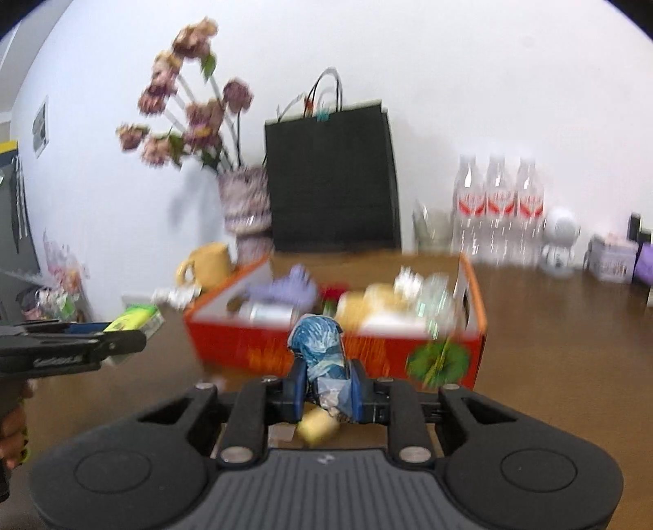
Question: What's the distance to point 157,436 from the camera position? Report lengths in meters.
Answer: 0.056 meters

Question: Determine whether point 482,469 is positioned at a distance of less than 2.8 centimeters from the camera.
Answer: No

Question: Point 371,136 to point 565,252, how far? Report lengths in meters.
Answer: 0.445 meters

